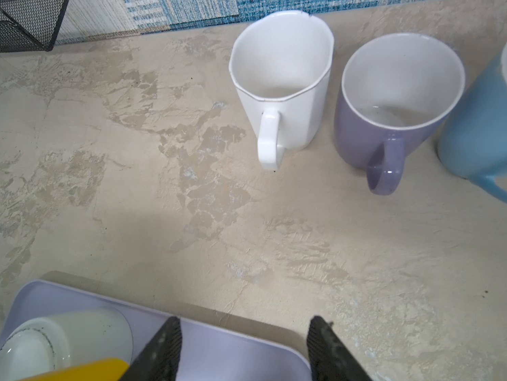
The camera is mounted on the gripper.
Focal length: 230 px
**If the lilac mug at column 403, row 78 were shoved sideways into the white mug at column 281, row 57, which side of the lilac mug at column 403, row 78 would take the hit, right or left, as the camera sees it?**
Left.

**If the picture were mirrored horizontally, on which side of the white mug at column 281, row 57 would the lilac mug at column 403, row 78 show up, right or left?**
Left.

